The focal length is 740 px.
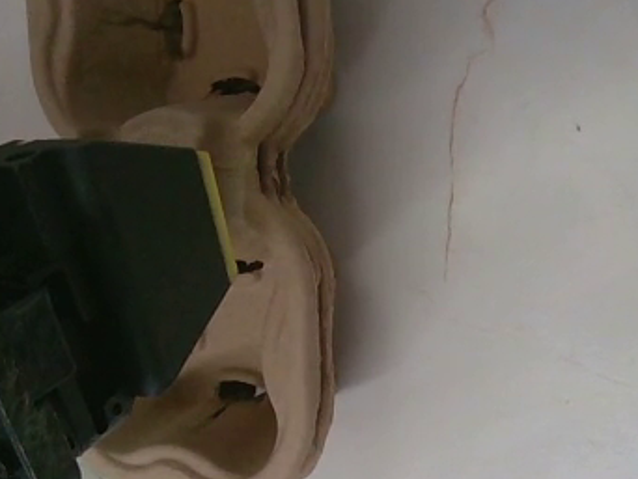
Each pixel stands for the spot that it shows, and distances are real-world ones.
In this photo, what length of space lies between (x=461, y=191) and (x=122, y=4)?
0.432 feet

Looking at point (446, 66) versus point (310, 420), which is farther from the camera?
point (446, 66)

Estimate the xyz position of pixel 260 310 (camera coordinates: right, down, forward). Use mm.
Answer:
(-21, 26, 269)

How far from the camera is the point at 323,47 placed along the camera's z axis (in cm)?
21.1

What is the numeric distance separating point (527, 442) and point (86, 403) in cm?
14.9

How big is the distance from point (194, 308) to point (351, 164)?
114 mm

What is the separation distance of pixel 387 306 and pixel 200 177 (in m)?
0.109

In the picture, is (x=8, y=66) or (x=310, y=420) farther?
(x=8, y=66)

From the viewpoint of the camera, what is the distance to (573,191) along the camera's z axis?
0.749 ft

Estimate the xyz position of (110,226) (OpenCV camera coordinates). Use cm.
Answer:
(-4.1, -0.2, 15.1)

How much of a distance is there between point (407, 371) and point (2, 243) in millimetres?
152

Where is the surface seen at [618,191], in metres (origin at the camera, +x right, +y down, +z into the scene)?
(0.092, -0.015, 0.221)

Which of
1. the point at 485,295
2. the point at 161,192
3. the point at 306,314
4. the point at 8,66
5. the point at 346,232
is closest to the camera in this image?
the point at 161,192

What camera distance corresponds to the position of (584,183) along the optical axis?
22.7cm

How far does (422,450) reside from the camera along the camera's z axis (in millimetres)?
257

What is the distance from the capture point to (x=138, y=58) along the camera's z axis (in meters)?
0.270

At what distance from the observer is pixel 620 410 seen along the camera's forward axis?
221mm

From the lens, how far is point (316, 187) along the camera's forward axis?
278 mm

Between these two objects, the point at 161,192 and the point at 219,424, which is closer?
the point at 161,192

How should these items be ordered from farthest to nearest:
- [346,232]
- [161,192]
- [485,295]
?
[346,232] > [485,295] > [161,192]

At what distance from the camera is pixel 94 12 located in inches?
10.10

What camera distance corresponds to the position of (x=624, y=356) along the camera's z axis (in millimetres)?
220

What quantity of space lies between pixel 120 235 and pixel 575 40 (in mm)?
154
